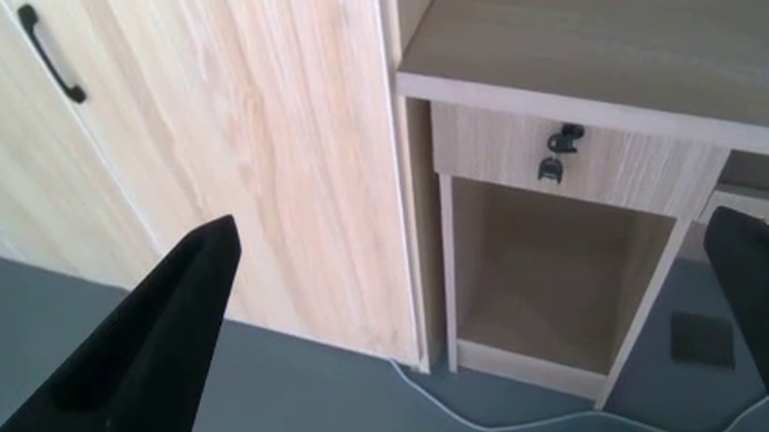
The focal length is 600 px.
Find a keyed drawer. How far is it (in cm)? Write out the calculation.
Location: (639, 172)
Opposite edges: (435, 139), (713, 184)
Size in the image = √((713 - 435)² + (184 - 139)²) = 282 px
Real size ≈ 27.9 cm
Depth = focal length · real size / size in the image = 600 · 27.9 / 282 = 59.4 cm
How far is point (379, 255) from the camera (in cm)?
80.4
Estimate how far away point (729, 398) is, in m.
1.08
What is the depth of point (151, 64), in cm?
63.5
